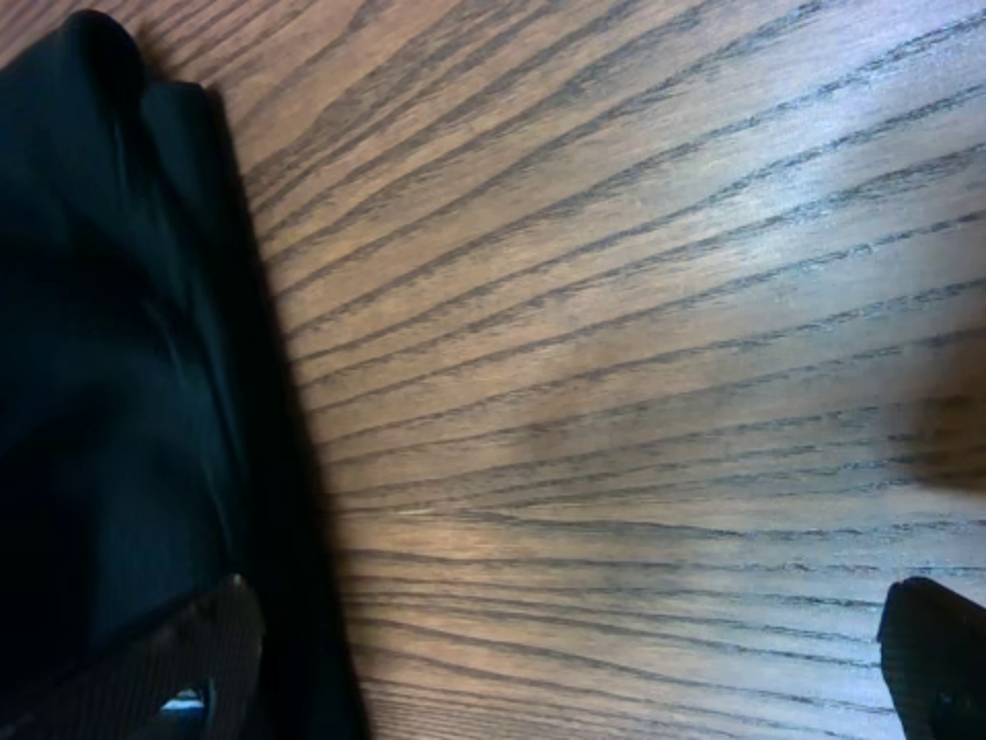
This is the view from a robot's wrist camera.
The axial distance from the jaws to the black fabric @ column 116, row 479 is one hundred five millimetres.
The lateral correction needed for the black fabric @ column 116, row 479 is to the left.
